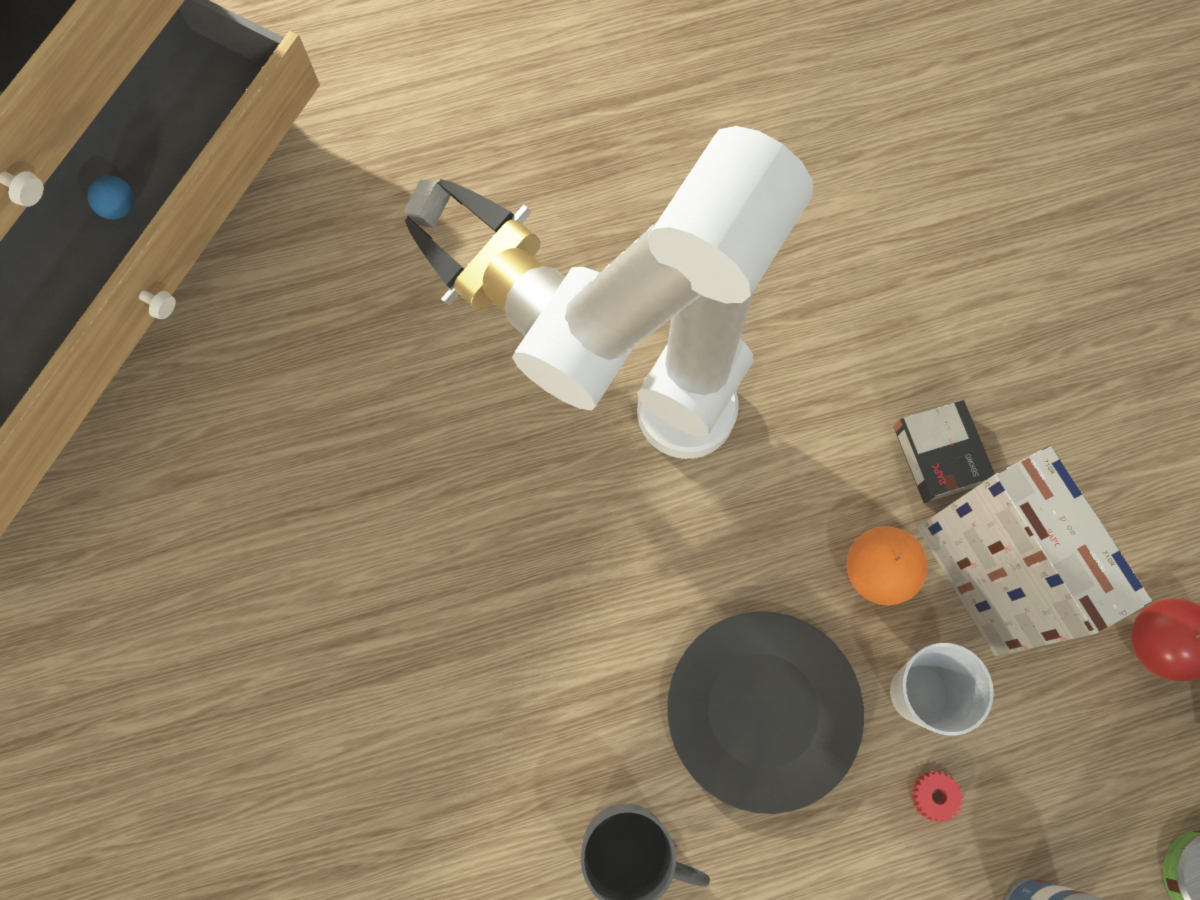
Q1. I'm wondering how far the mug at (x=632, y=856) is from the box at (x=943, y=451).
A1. around 511mm

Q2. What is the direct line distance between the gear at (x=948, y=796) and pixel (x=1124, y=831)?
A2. around 176mm

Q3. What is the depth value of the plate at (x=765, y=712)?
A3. around 1061mm

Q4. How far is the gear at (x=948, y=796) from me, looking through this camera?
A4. around 1029mm

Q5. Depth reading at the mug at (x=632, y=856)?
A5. around 1025mm

